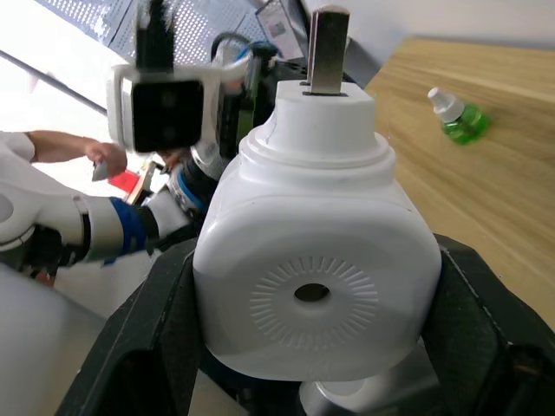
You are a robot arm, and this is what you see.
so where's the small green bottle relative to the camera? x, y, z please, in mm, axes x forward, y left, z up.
(393, -219, 97)
